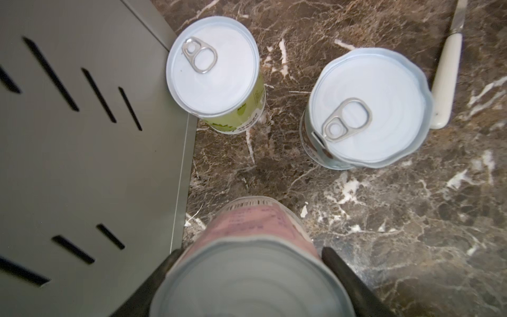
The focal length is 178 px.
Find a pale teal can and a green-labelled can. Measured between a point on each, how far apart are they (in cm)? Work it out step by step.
Pale teal can: pixel (367, 109), depth ≈ 11.6 cm
Green-labelled can: pixel (215, 68), depth ≈ 13.8 cm
Gap across the image ≈ 11.0 cm
Depth gap = 13.8 - 11.6 = 2.2 cm
Straight-line distance = √(gap across the image² + depth gap²) = √(11.0² + 2.2²) = 11.2 cm
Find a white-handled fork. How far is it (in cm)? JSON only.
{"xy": [444, 83], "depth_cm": 15.6}
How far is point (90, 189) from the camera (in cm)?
9.6
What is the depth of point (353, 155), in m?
0.117
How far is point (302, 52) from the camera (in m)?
0.188
